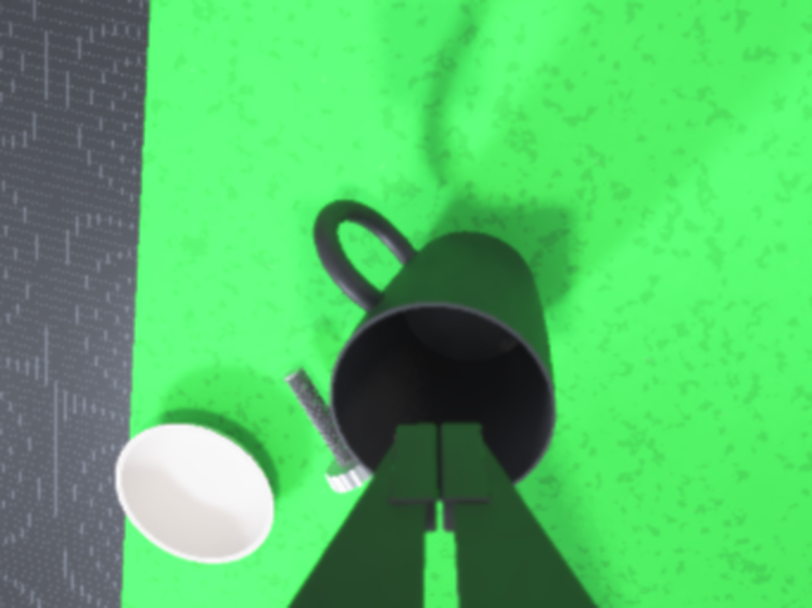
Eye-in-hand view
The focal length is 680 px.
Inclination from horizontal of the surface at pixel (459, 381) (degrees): 84
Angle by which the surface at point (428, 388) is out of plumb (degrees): 5
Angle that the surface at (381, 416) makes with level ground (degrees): 87
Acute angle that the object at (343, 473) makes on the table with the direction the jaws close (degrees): 62
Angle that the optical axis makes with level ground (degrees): 64
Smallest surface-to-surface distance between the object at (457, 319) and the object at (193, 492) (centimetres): 11
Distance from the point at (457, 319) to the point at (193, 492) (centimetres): 20
